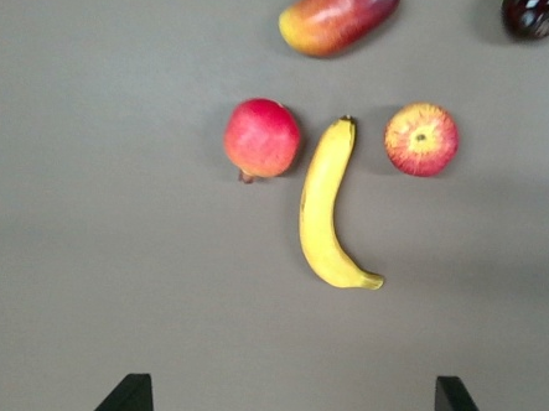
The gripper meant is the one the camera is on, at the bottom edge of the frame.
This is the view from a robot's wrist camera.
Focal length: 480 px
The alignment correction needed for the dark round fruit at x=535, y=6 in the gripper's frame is 208mm right and 235mm up.
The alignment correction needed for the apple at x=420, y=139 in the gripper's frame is 103mm right and 113mm up.
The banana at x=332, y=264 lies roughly 358mm from the fingertips.
